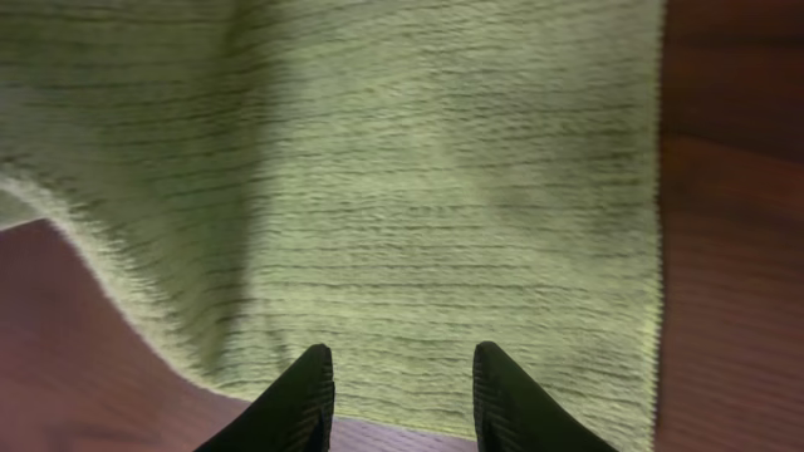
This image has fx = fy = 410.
Is the tool tip left of the cloth @ (342, 173)? (Y/N)
Answer: N.
distance from camera to the cloth @ (342, 173) in centimeters?
Answer: 15.9
Looking at this wrist-camera photo, should the end effector go up or down to be pointed right at the cloth @ (342, 173)?
Answer: up
